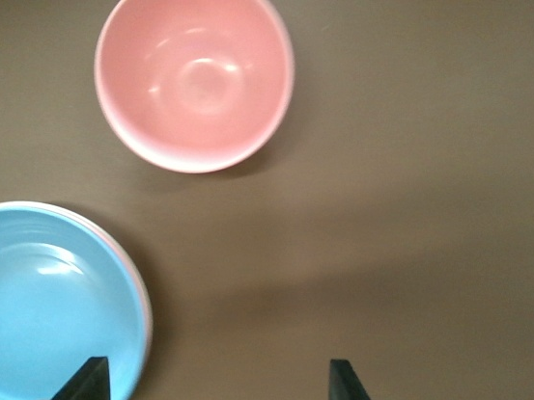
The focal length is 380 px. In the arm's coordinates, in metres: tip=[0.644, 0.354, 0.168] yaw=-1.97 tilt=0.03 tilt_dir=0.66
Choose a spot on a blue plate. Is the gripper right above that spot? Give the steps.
Blue plate: at (27, 309)
Spot straight below the gripper: (238, 281)
Offset right in the image ~ -0.186 m
Offset up in the image ~ -0.023 m
Image right, in the arm's axes = (cos(yaw), sin(yaw)) = (cos(-1.97), sin(-1.97)) = (-0.389, -0.921)
Image up, in the arm's axes = (-sin(yaw), cos(yaw)) = (0.921, -0.389)
Move = offset right * image right + offset up * image up = -0.186 * (-0.389, -0.921) + (-0.023) * (0.921, -0.389) = (0.051, 0.180) m
Goal = tip + move = (0.644, 0.354) + (0.051, 0.180) = (0.695, 0.534) m
Length of the move = sqrt(0.051**2 + 0.180**2) = 0.187 m
Lined up (within 0.02 m)? 0.187 >= 0.02, so no
